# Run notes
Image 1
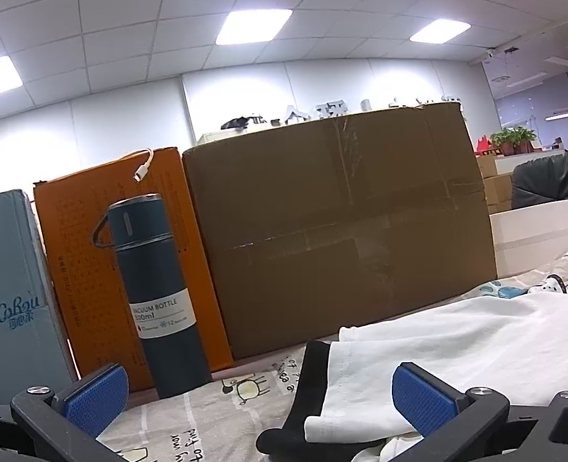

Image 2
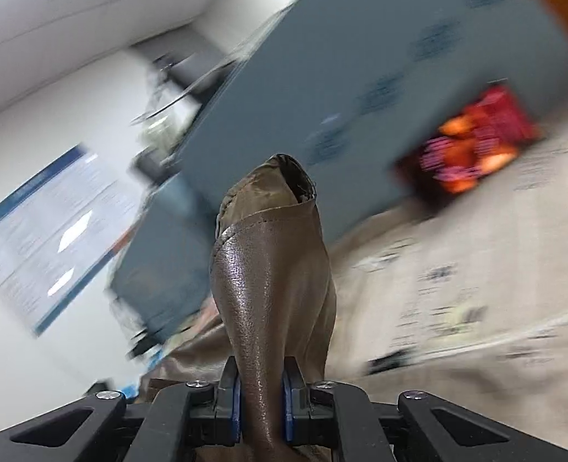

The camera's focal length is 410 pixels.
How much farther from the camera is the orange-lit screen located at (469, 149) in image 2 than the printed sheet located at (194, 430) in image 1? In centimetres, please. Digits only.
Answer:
12.0
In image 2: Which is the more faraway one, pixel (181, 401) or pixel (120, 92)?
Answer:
pixel (120, 92)
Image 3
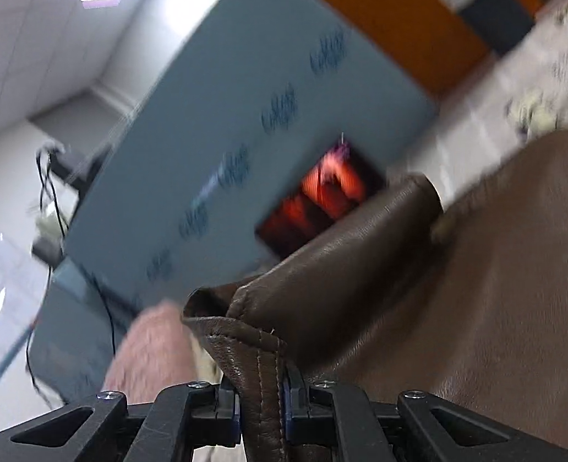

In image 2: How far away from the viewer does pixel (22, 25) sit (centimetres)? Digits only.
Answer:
190.0
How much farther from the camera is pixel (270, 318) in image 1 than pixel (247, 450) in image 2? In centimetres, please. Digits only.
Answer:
41.5
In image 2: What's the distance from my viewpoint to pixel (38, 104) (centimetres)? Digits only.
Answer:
252.1
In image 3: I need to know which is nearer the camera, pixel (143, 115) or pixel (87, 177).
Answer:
pixel (143, 115)
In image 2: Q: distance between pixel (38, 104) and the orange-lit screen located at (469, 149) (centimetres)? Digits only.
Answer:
302.8
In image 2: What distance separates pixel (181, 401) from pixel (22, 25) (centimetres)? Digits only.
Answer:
272.2
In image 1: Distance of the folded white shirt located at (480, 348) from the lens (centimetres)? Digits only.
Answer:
27.6
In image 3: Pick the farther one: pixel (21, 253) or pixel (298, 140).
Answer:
pixel (21, 253)
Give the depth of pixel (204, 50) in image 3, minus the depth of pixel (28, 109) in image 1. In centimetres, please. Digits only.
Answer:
-298.0
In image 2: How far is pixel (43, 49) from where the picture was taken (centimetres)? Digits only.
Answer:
227.9
